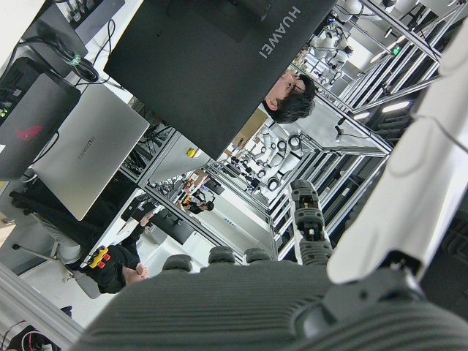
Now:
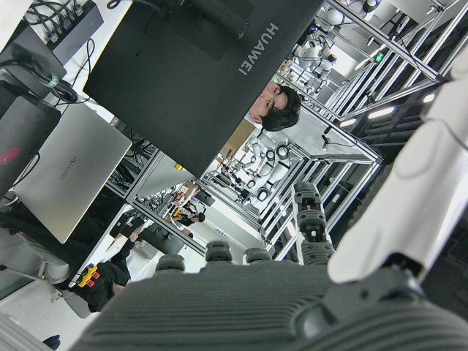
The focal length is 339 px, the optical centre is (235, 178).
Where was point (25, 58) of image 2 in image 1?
[50, 35]
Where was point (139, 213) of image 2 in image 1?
[150, 197]
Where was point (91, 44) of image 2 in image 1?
[112, 25]
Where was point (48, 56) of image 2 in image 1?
[71, 34]
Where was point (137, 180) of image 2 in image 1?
[149, 165]
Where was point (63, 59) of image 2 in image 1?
[84, 39]
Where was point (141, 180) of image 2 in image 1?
[153, 165]
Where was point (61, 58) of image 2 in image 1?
[82, 37]
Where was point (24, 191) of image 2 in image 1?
[43, 169]
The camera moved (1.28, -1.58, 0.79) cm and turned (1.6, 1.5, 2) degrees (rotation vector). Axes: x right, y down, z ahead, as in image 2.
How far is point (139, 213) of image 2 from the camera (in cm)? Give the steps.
Same point in image 1: (150, 197)
Lens distortion: small
Without the rotation = (150, 197) rotated by (-1.6, -1.5, -2) degrees = (141, 210)
Disparity in y = 210 − 213 = -3 px, too small to triangulate
Estimated depth ≈ 236.8 cm
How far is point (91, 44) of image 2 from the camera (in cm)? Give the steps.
Same point in image 1: (112, 25)
Lens distortion: small
Without the rotation = (112, 25) rotated by (-1.6, -1.5, -2) degrees = (98, 39)
Disparity in x = 98 − 91 = 7 px, too small to triangulate
Estimated depth ≈ 80.9 cm
